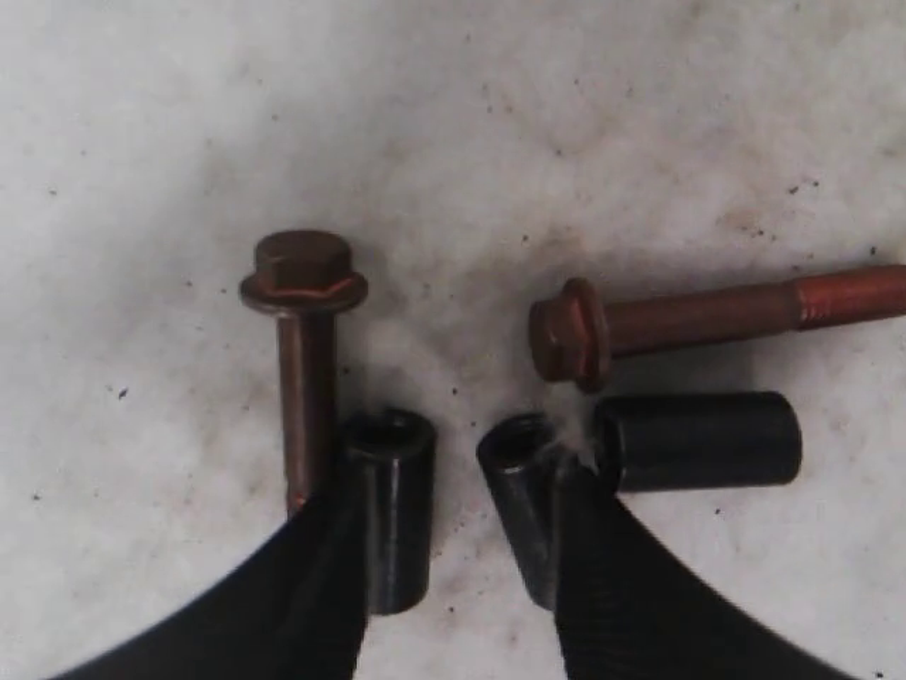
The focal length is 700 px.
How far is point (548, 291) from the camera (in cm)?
12.7
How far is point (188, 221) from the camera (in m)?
0.116
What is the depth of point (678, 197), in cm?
12.4
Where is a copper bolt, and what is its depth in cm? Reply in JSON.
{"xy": [576, 332], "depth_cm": 11.6}
